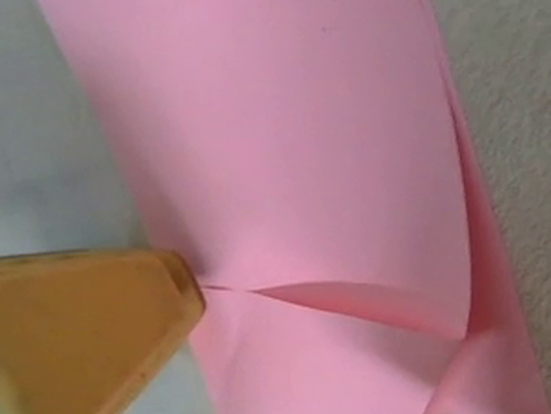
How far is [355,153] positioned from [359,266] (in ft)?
0.061

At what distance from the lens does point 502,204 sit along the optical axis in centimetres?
8.1

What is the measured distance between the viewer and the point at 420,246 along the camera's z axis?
0.310 feet

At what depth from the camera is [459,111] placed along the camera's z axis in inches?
3.18

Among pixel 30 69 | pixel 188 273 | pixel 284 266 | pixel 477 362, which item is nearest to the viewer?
pixel 477 362

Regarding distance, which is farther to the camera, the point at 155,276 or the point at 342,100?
the point at 155,276

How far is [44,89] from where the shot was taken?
18.3 centimetres

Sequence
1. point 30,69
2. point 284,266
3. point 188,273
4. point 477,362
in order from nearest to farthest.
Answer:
point 477,362
point 284,266
point 188,273
point 30,69

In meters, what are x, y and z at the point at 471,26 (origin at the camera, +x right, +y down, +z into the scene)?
(0.021, -0.019, 0.075)

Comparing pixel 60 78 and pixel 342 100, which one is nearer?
pixel 342 100

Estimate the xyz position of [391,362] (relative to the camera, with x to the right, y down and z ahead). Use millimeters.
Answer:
(18, 24, 110)

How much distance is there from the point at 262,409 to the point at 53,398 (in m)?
0.045

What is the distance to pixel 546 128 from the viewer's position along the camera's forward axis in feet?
0.237

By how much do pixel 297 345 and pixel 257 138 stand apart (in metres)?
0.040

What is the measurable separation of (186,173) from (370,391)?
2.13 inches

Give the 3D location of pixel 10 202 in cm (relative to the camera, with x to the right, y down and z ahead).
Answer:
(-8.8, -0.2, 24.9)

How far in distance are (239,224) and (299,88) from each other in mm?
36

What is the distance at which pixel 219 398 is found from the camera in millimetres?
169

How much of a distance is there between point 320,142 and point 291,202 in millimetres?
15

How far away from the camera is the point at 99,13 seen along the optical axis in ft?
0.471

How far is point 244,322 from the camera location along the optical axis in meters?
0.145

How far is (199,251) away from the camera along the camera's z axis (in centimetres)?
14.9

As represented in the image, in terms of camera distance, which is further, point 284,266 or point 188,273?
point 188,273
